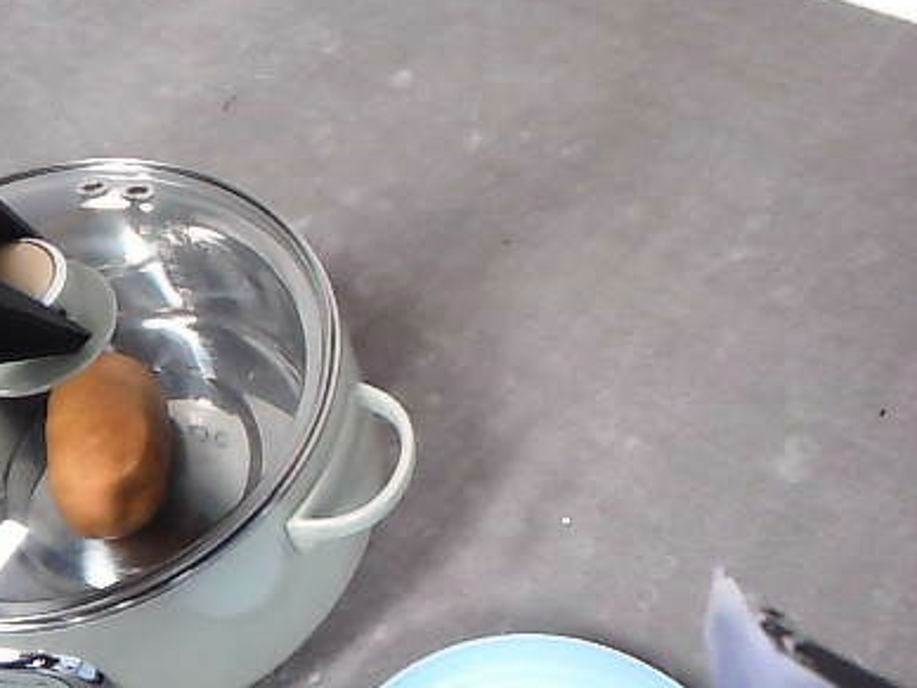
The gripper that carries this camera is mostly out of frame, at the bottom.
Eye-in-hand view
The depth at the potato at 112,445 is 46.7cm.
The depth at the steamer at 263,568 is 42.1cm.
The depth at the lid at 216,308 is 53.0cm.
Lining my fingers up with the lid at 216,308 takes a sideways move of 6.7cm left.
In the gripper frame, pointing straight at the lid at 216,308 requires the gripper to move down.
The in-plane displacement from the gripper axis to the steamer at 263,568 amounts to 3.5cm left and 13.5cm down.
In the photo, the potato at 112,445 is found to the left of the gripper.
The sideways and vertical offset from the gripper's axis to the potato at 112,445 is 10.4cm left and 10.7cm down.
